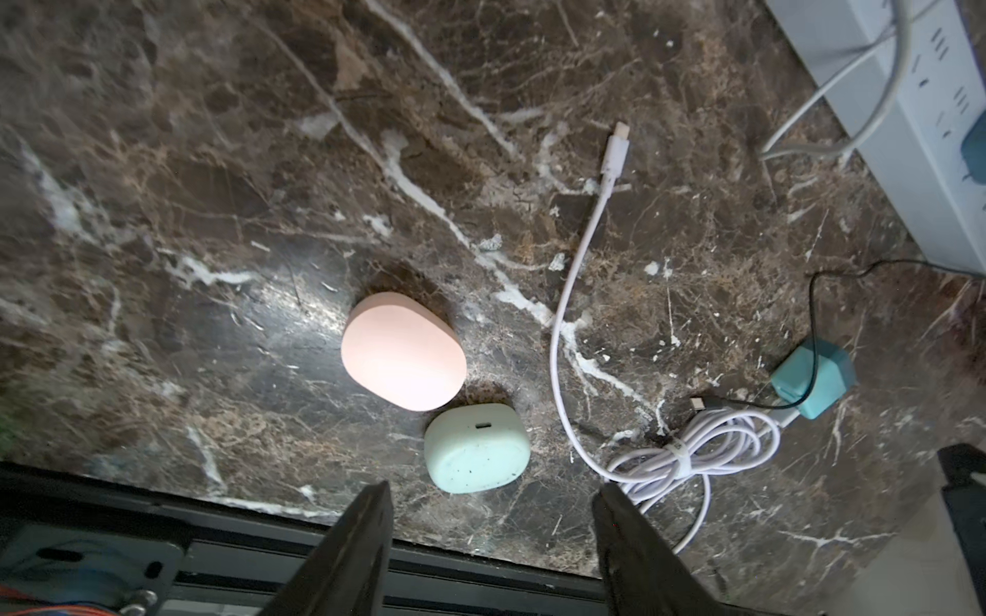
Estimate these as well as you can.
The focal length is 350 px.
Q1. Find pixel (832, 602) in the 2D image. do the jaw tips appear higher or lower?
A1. The jaw tips are higher in the 2D image.

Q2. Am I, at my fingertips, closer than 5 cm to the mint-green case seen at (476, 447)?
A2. No

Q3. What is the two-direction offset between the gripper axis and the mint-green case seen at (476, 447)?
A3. To center the mint-green case seen at (476, 447) on the tool axis, the gripper moves 0.2 in left and 2.1 in down.

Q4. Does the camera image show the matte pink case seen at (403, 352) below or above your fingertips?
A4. In the camera image, the matte pink case seen at (403, 352) is above the fingertips.

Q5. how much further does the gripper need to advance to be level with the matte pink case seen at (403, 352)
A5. Depth-wise, along the approach, the matte pink case seen at (403, 352) lies in front of the fingers by 2.6 in.

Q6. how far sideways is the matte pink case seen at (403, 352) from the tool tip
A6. I need to move sideways to line up with the matte pink case seen at (403, 352), and the move is 1.5 in left.

